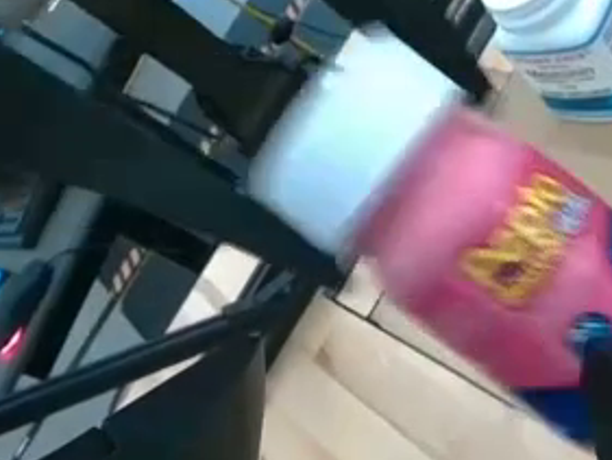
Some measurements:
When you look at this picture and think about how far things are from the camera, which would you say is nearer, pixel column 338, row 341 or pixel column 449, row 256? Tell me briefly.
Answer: Pretty sure it's pixel column 449, row 256.
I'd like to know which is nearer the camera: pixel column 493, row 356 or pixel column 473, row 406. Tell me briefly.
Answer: The nearer one is pixel column 493, row 356.
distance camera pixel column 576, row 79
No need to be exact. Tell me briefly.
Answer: 295 mm.
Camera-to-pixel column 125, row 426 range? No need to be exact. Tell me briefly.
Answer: Its depth is about 76 mm.
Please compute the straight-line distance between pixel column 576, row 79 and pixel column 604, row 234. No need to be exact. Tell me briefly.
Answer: I'd say 204 mm.
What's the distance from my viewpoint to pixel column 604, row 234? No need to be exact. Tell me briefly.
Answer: I'd say 113 mm.
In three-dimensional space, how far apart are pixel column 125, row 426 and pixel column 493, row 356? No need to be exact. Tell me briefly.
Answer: About 65 mm apart.
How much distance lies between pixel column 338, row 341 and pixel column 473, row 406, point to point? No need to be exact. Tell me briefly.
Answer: Looks like 152 mm.
